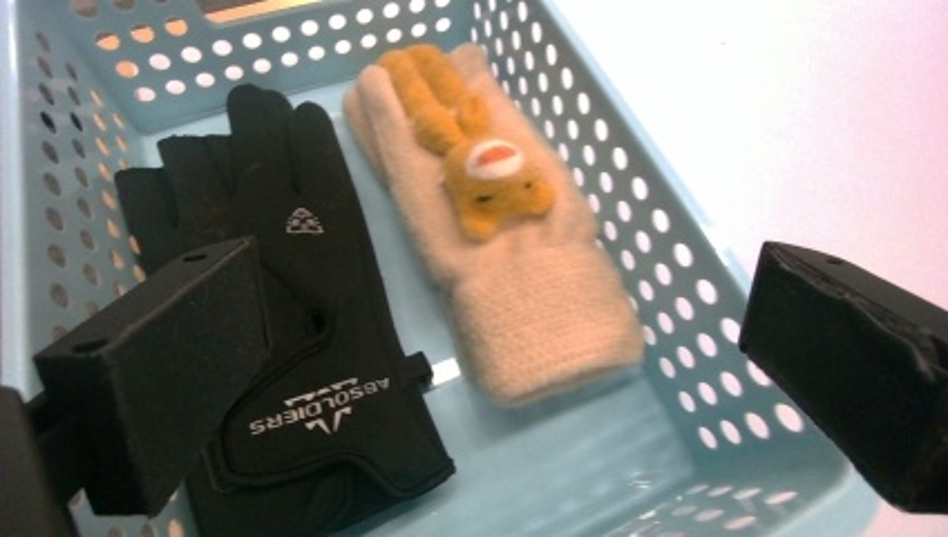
(1) Determine the physical width of the glove @ [522, 269]. I need it in centimetres.
Solution: Approximately 7.0 cm
(2) What distance separates the yellow plush toy @ [499, 189] from the camera? I need it in centimetres.
Solution: Approximately 19.0 cm
